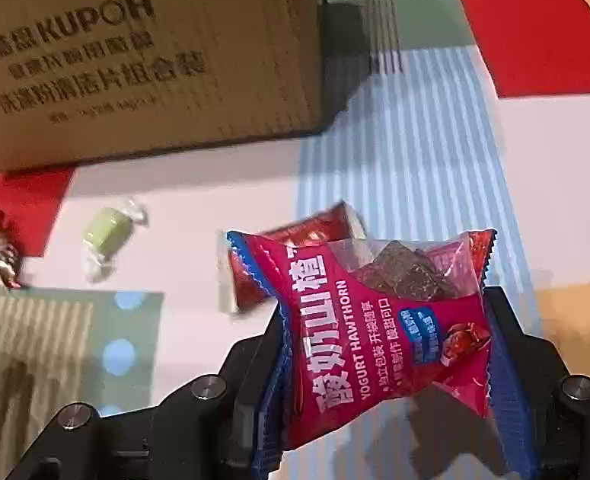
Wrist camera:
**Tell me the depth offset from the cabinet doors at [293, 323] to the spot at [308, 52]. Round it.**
no cabinet doors in this image

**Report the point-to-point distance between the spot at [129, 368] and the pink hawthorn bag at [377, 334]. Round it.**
14 cm

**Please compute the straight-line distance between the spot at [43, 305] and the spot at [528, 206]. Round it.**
25 cm

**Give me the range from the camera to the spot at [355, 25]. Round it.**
29 cm

